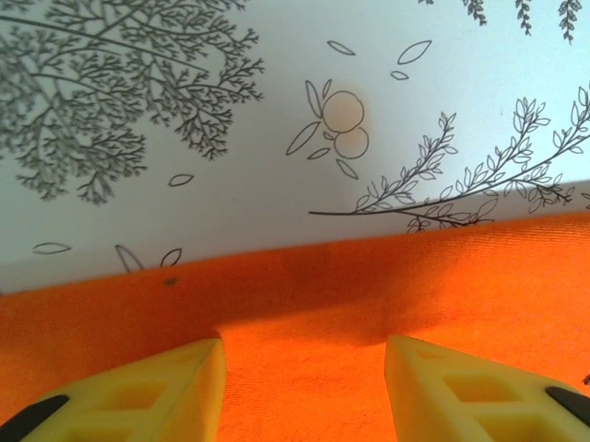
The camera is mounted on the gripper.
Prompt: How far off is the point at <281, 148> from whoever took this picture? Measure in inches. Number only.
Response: 3.3

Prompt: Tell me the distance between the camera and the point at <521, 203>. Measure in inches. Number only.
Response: 4.0

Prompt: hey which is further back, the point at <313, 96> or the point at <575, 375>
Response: point at <575, 375>

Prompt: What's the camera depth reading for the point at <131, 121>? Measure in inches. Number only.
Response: 3.0

